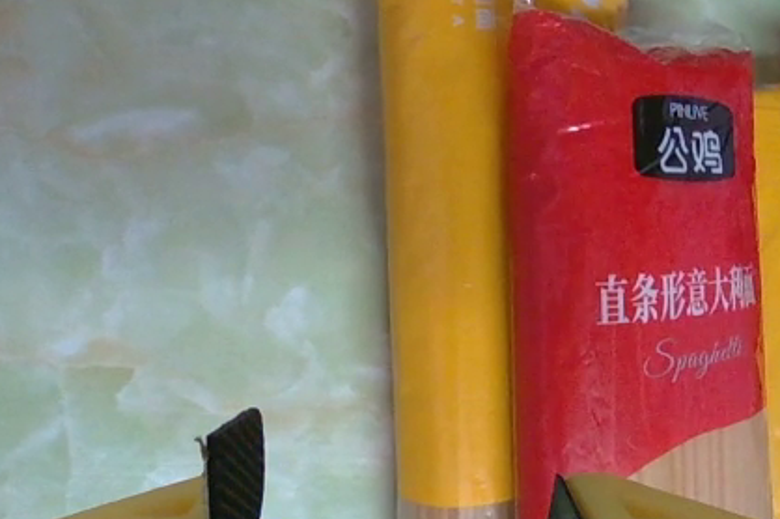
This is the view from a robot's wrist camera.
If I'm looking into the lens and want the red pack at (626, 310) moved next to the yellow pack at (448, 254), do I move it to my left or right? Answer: right
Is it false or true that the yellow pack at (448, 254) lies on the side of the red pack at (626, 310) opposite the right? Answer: true
